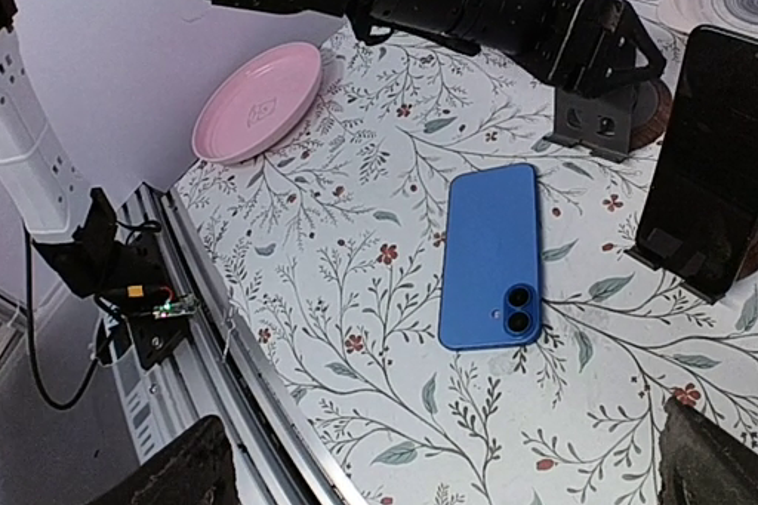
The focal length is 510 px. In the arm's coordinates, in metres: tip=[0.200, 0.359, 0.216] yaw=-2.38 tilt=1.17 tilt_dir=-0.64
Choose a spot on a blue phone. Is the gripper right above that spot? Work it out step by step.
Blue phone: pixel (489, 310)
Spot straight below the gripper: (584, 497)
Gap right in the picture ≈ -0.046 m
Gap up in the picture ≈ 0.128 m
Picture right, in the arm's axes = (cos(yaw), sin(yaw)) = (cos(-2.38), sin(-2.38)) = (-0.724, -0.690)
Picture up, in the arm's axes = (-sin(yaw), cos(yaw)) = (0.690, -0.724)
Move = gap right * picture right + gap up * picture up = -0.046 * (-0.724, -0.690) + 0.128 * (0.690, -0.724) = (0.122, -0.061) m
Target = tip + move = (0.200, 0.359) + (0.122, -0.061) = (0.322, 0.298) m
Distance to move = sqrt(0.122^2 + (-0.061)^2) = 0.136 m
Lined up (within 0.02 m)? 0.136 >= 0.02, so no
